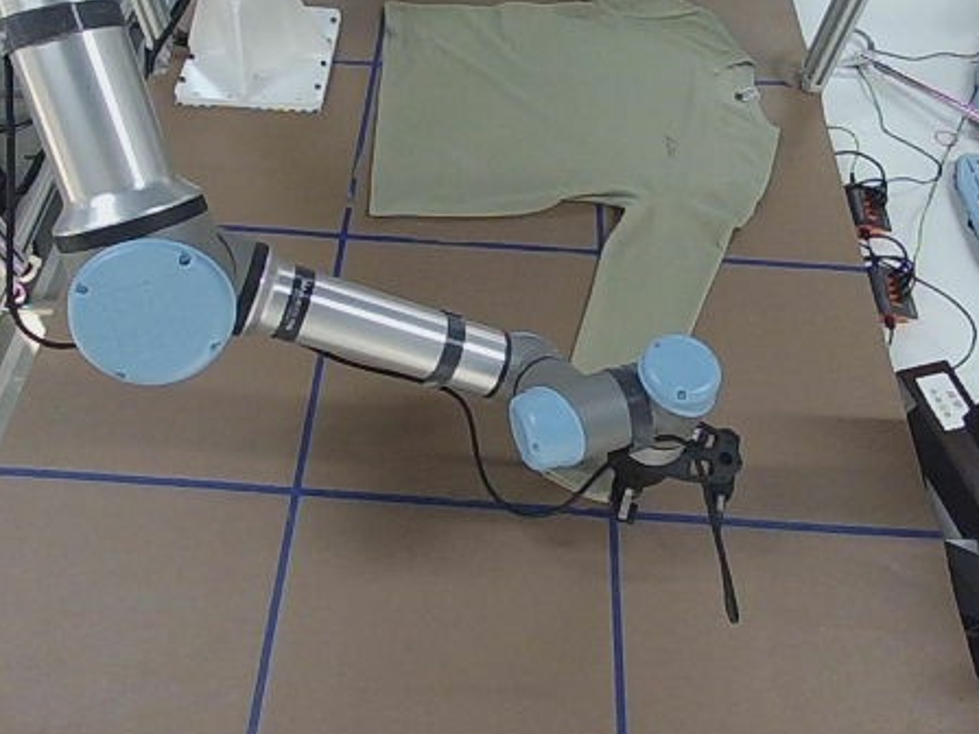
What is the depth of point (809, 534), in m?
0.990
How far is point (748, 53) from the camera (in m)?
1.491
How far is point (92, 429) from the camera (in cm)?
106.6
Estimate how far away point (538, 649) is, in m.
0.916
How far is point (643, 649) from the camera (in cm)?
91.5
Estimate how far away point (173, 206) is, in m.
0.603
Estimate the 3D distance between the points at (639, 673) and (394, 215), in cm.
71.5
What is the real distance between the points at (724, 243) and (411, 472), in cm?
59.4
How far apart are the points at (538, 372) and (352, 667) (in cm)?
41.1
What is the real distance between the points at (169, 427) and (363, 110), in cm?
63.2
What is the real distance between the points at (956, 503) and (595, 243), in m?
0.600
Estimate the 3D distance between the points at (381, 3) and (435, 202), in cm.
51.5
